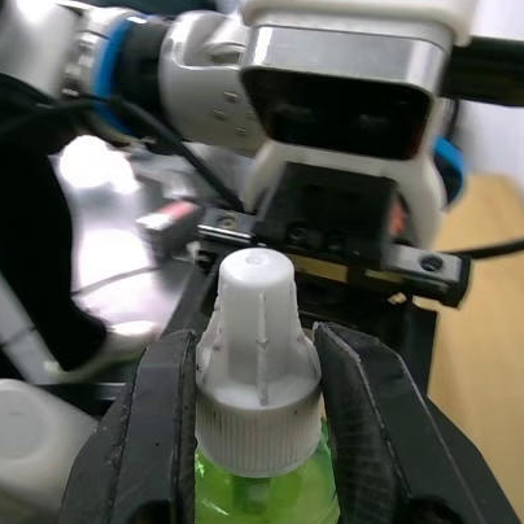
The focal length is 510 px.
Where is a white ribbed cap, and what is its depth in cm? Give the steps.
Pixel: (258, 369)
Endpoints: (258, 249), (258, 476)
Span in the image = 476 - 249 = 227 px
Actual span ≈ 4.3 cm
Depth = focal length × actual span / span in the image = 510 × 4.3 / 227 = 9.7 cm
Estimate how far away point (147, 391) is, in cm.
7.6
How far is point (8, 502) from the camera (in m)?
0.358
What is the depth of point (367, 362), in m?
0.078
